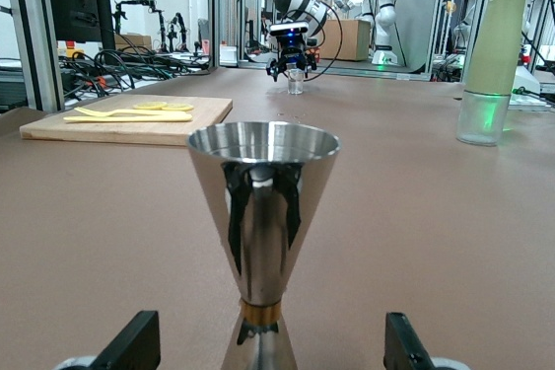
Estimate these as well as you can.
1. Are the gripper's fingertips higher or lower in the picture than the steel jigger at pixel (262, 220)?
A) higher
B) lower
B
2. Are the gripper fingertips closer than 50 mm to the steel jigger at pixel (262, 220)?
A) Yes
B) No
B
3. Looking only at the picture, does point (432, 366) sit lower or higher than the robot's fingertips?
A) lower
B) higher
A
